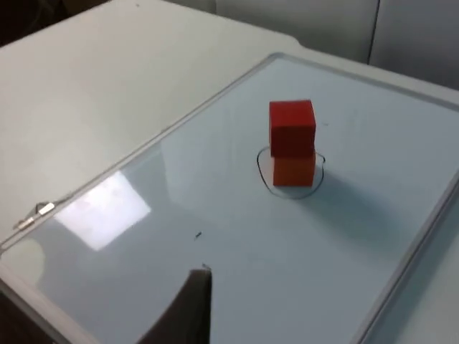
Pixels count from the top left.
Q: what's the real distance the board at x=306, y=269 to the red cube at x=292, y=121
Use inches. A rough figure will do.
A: ~6 in
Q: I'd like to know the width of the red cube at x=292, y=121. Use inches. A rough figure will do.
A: ~2 in
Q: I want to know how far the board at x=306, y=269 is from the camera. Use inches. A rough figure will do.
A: ~18 in
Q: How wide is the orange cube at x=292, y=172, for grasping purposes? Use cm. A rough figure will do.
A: ~5 cm
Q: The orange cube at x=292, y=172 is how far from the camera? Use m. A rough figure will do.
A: ~0.53 m
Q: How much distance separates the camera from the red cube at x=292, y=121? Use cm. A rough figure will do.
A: ~48 cm
